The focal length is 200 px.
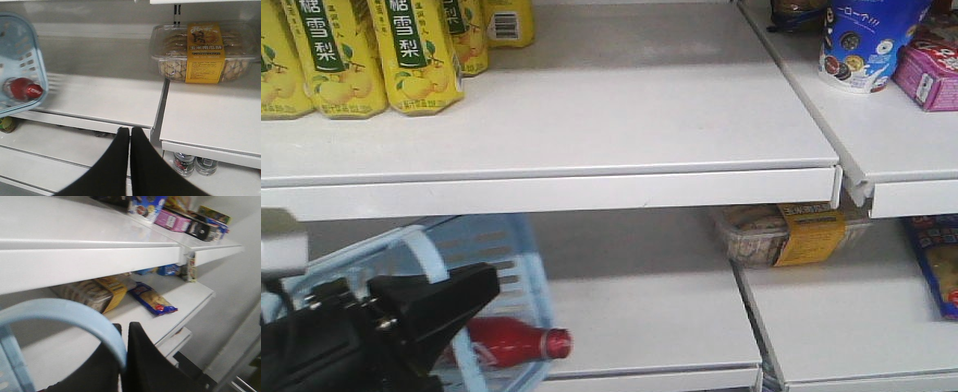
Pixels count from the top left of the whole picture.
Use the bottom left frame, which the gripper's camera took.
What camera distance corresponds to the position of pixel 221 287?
1.364 meters

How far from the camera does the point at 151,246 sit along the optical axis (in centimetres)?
28.6

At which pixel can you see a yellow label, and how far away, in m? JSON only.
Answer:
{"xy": [117, 296], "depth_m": 0.583}

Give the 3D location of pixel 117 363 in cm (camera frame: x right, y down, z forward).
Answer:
(-0.3, 3.0, 7.8)

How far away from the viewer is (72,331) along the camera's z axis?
506 mm

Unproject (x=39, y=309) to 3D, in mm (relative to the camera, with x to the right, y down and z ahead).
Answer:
(-38, 11, 89)

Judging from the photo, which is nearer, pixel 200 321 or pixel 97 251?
pixel 97 251

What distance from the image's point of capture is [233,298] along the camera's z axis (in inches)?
52.20

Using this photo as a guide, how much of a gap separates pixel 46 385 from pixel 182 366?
1380 mm

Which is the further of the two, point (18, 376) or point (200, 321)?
point (200, 321)

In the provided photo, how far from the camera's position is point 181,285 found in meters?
1.090

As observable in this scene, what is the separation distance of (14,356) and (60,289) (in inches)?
17.68

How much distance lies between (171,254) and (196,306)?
663mm

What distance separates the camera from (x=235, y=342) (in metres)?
1.340

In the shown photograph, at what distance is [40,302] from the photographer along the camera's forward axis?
0.093m

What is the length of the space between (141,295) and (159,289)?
21.1cm

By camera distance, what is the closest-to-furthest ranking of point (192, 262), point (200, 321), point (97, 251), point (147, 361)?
point (147, 361), point (97, 251), point (192, 262), point (200, 321)

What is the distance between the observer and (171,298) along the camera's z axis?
0.904m
